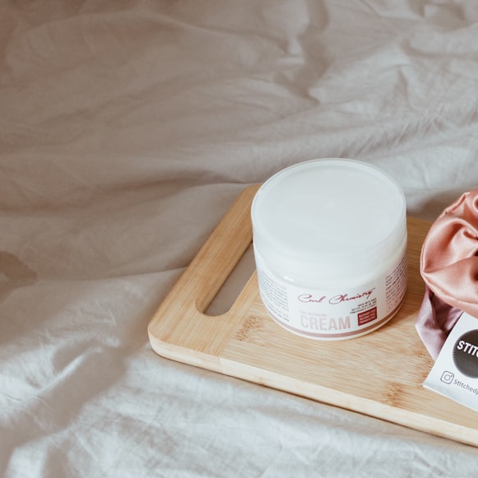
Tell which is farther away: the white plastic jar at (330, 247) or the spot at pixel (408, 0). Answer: The spot at pixel (408, 0) is farther.
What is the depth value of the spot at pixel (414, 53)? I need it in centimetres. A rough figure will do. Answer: 95 centimetres or so.
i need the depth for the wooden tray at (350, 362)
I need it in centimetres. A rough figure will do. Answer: 79 centimetres.
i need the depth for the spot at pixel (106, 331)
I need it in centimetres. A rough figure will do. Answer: About 80 centimetres from the camera.
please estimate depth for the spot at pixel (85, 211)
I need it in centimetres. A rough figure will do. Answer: That's 87 centimetres.
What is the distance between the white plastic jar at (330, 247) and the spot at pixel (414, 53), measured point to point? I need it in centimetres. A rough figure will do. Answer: approx 24 centimetres
